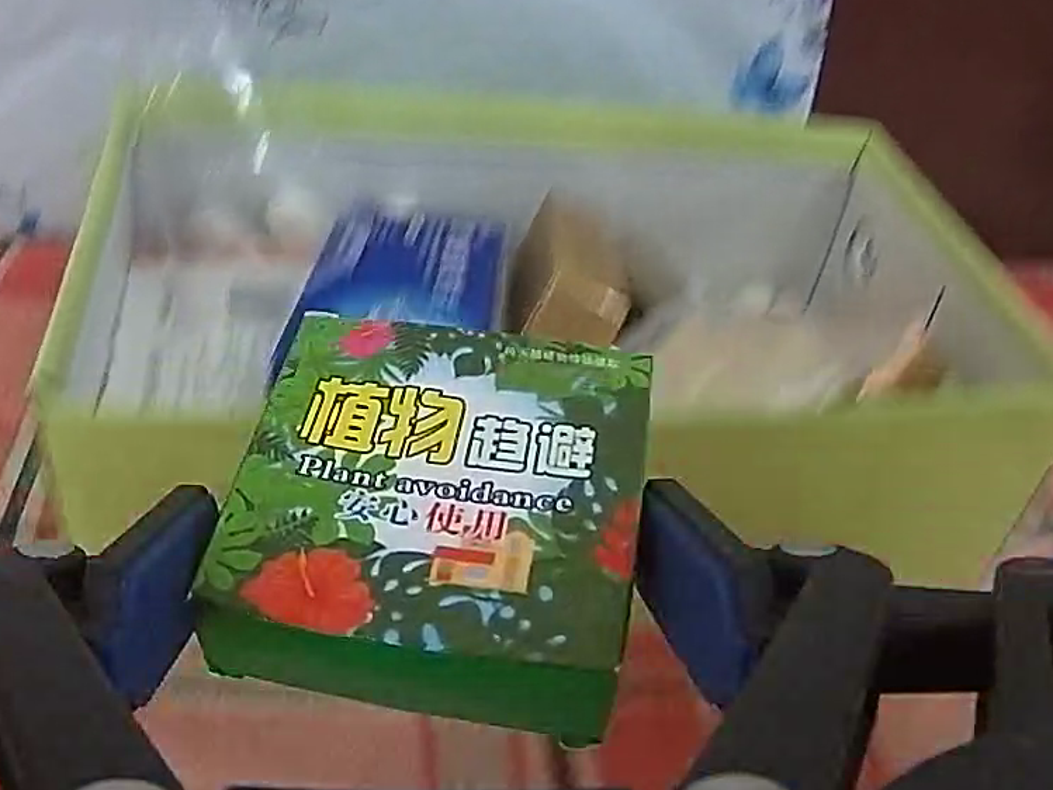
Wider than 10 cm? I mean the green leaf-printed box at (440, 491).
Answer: No.
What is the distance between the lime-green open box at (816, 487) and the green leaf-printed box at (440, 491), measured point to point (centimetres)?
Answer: 15.4
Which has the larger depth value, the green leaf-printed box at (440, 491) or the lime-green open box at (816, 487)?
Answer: lime-green open box
